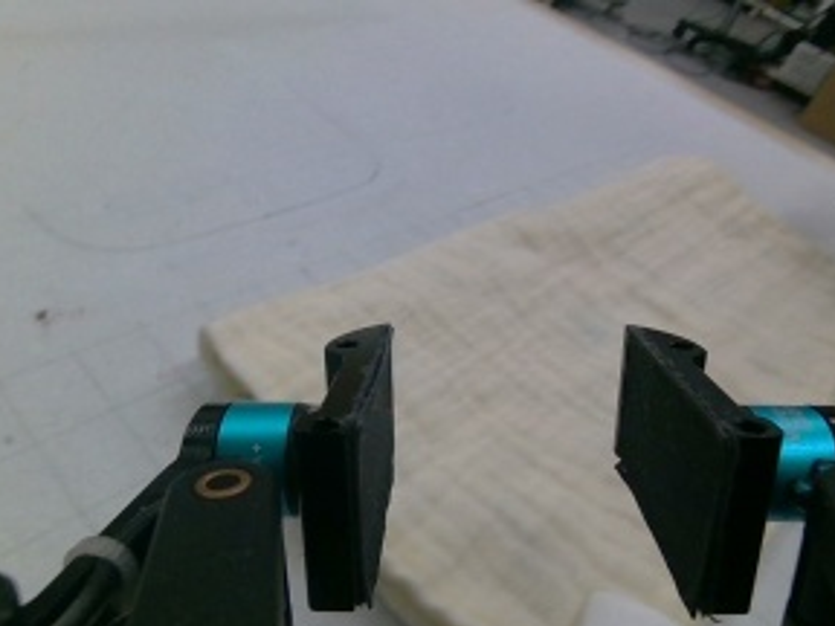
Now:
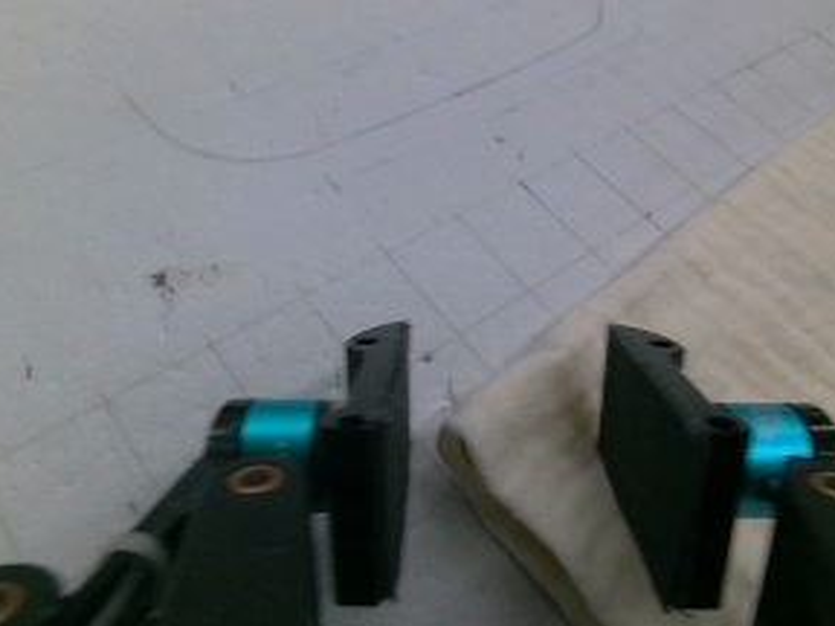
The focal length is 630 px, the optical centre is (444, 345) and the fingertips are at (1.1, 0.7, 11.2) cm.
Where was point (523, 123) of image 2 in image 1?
[310, 235]
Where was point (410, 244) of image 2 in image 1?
[220, 301]
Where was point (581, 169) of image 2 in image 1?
[346, 263]
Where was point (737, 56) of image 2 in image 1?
[470, 200]
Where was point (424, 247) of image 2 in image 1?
[229, 303]
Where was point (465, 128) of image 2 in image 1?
[269, 236]
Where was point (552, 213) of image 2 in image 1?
[321, 287]
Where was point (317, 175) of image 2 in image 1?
[160, 260]
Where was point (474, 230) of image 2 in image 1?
[265, 295]
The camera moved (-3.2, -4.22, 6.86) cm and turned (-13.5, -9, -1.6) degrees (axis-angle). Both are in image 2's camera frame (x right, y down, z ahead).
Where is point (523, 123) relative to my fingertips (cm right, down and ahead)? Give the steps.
Same point in image 1: (310, 235)
Lens distortion: small
Without the rotation = (310, 235) rotated by (13.5, 9, 1.6) degrees = (411, 74)
Parallax in x = 411 − 523 = -112 px
Pixels from centre = 411 − 444 = -33 px
Depth = (focal length × move right − pixels from centre × move ahead) / parallax = (630 × (-3.2) − (-33) × 6.86) / (-112) = (-2016 − (-226.38)) / (-112) = -1789.62 / (-112) = 16.0 cm
Right of the camera = (x − centre x) × depth / focal length = (523 − 444) × 16.0 / 630 = 2.0 cm
Down from the camera = (y − centre y) × depth / focal length = (123 − 345) × 16.0 / 630 = -5.6 cm
From the fingertips = (right, down, depth) − fingertips = (2.0, -5.6, 16.0) − (1.1, 0.7, 11.2) = (0.9, -6.3, 4.8) cm
Between the fingers? no
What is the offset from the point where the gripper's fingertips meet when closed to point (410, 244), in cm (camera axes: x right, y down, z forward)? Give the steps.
Same point in image 1: (220, 301)
Lens distortion: small
Without the rotation = (220, 301) rotated by (13.5, 9, 1.6) degrees = (323, 146)
Parallax in y = 146 − 244 = -98 px
Pixels from centre = 146 − 345 = -199 px
Depth = (focal length × move down − pixels from centre × move ahead) / parallax = (630 × (-4.22) − (-199) × 6.86) / (-98) = (-2658.6 − (-1365.14)) / (-98) = -1293.46 / (-98) = 13.2 cm
Right of the camera = (x − centre x) × depth / focal length = (410 − 444) × 13.2 / 630 = -0.7 cm
Down from the camera = (y − centre y) × depth / focal length = (244 − 345) × 13.2 / 630 = -2.1 cm
From the fingertips = (right, down, depth) − fingertips = (-0.7, -2.1, 13.2) − (1.1, 0.7, 11.2) = (-1.8, -2.8, 2.0) cm
Between the fingers? no
